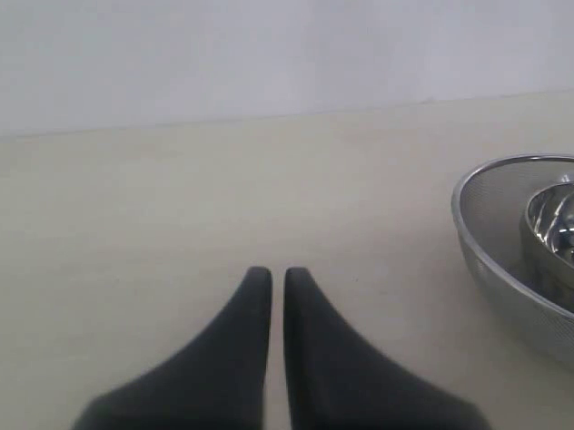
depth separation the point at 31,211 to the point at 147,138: 143 mm
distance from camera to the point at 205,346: 82 mm
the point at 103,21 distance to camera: 557 mm
